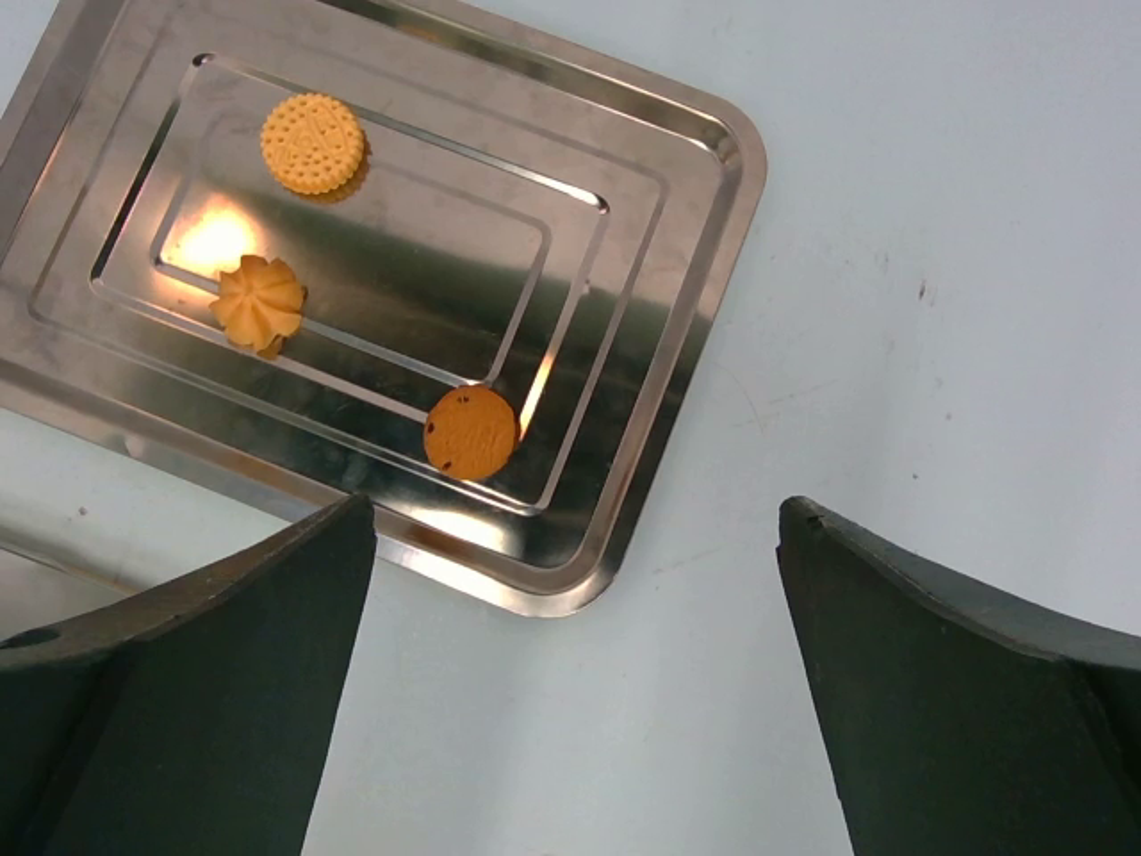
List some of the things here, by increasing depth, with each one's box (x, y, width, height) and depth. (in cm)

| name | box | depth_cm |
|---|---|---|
| round brown cookie | [424, 385, 95, 95] | 31.6 |
| flower-shaped cookie | [210, 255, 95, 102] | 31.8 |
| round yellow cracker | [260, 93, 105, 101] | 32.4 |
| silver metal tray | [0, 0, 767, 615] | 33.4 |

